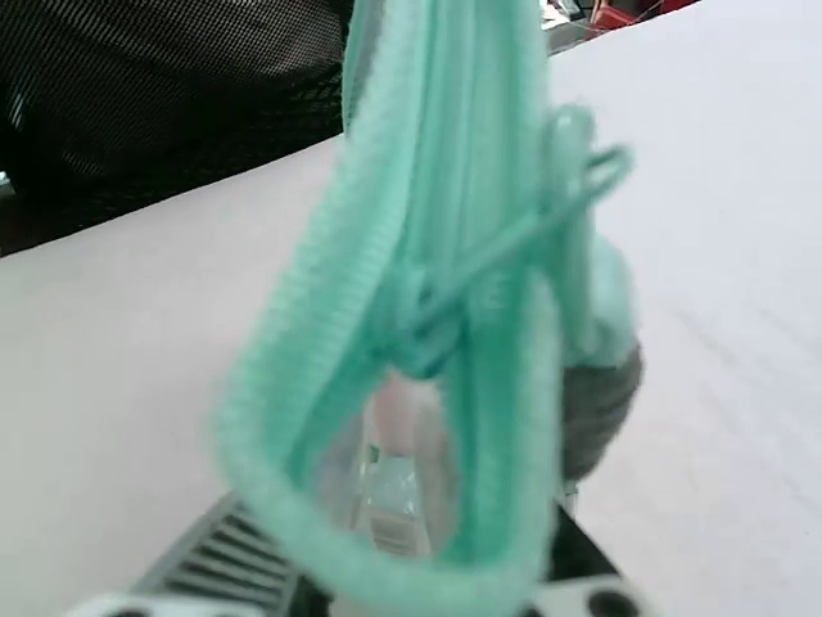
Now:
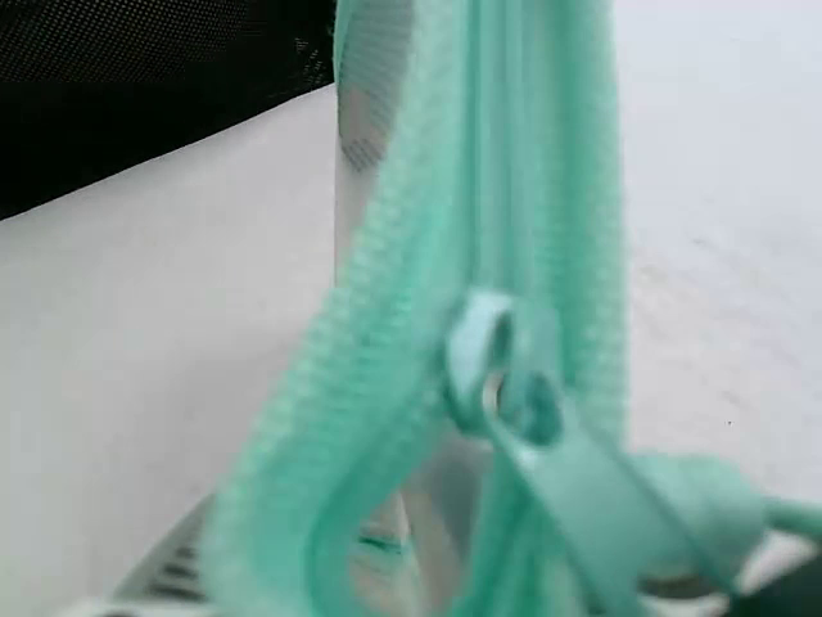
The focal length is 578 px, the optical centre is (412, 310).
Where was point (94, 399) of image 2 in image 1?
[157, 485]
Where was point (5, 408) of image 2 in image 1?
[72, 487]
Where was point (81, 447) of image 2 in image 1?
[141, 534]
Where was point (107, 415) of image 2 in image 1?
[168, 503]
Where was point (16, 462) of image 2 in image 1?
[78, 543]
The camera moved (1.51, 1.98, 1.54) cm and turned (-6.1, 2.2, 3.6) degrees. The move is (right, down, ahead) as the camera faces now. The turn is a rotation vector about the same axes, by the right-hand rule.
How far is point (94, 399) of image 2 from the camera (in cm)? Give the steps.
Match in image 1: (157, 485)
Lens distortion: small
With the camera's turn undone = (157, 485) rotated by (6.1, -2.2, -3.6) degrees = (147, 438)
Shift in x = 147 − 94 = 53 px
Pixels from centre = 147 − 412 = -265 px
Depth = (focal length × move right − pixels from centre × move ahead) ÷ shift = (578 × 1.51 − (-265) × 1.54) ÷ 53 = (872.78 − (-408.1)) ÷ 53 = 1280.88 ÷ 53 = 24.2 cm
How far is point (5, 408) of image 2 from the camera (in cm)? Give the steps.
Match in image 1: (72, 487)
Lens distortion: small
With the camera's turn undone = (72, 487) rotated by (6.1, -2.2, -3.6) degrees = (62, 446)
Shift in x = 62 − 5 = 57 px
Pixels from centre = 62 − 412 = -350 px
Depth = (focal length × move right − pixels from centre × move ahead) ÷ shift = (578 × 1.51 − (-350) × 1.54) ÷ 57 = (872.78 − (-539)) ÷ 57 = 1411.78 ÷ 57 = 24.8 cm
